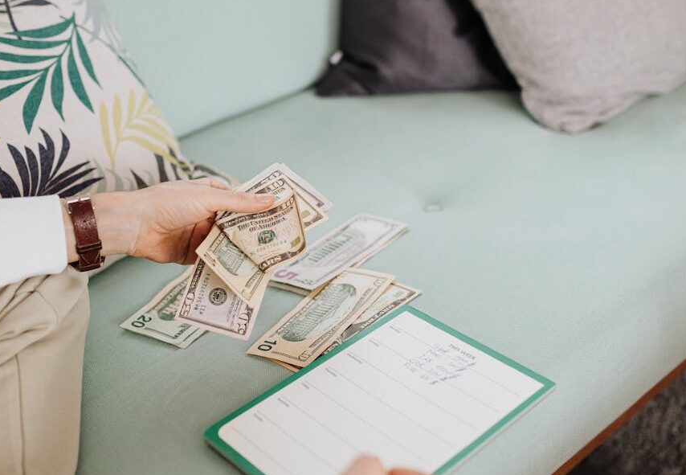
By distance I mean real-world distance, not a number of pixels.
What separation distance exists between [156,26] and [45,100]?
45 cm

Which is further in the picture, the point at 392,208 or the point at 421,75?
the point at 421,75

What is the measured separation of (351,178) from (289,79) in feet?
1.59

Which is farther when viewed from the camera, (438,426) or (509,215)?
(509,215)

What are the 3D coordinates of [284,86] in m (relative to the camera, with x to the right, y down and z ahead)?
(-0.15, -0.39, 1.82)

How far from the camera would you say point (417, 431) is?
2.83 feet

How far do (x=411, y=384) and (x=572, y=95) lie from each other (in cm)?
92

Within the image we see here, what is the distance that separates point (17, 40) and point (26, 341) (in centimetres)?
54

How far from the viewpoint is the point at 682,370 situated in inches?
48.2

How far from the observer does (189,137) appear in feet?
5.47

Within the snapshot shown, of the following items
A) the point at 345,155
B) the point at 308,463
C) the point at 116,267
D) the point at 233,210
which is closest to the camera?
the point at 308,463

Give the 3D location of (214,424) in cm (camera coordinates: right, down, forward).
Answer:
(-16, 24, 89)

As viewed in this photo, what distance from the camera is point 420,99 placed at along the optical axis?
1787mm

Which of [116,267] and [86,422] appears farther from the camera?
[116,267]

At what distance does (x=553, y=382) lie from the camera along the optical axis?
94 cm

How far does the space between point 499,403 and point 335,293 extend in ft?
1.11

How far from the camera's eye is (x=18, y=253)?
3.02 ft

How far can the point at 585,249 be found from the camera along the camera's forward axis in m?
1.19

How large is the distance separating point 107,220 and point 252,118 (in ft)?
2.61

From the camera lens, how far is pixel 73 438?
0.89m

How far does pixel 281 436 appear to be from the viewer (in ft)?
2.85

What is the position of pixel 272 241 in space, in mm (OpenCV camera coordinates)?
(-108, 6, 1076)

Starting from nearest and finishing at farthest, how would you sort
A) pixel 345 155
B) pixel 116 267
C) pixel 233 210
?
1. pixel 233 210
2. pixel 116 267
3. pixel 345 155
